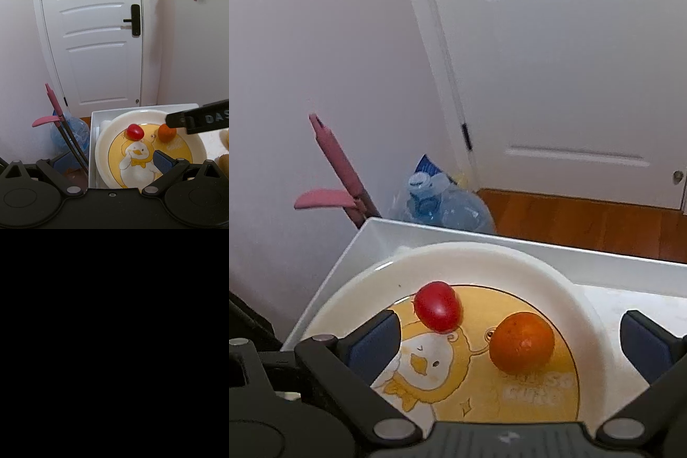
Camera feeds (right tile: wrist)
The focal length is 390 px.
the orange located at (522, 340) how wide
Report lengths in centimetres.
about 3.9 cm
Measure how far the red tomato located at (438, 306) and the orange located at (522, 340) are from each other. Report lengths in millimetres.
about 63 mm
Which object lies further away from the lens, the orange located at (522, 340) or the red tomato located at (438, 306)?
the red tomato
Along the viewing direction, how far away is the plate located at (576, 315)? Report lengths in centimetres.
about 22.7 cm
